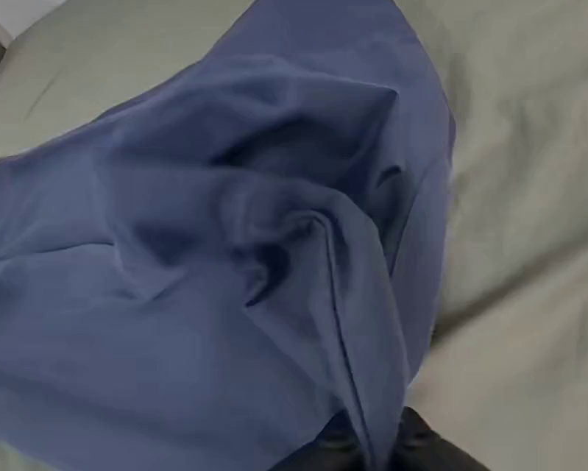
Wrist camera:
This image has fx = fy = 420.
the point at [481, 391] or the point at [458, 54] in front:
The point at [481, 391].
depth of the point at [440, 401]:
0.175m.
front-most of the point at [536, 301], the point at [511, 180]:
The point at [536, 301].
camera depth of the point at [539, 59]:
0.246m.
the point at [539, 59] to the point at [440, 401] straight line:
0.242m.
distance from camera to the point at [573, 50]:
0.238m.
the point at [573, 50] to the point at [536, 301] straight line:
0.200m.
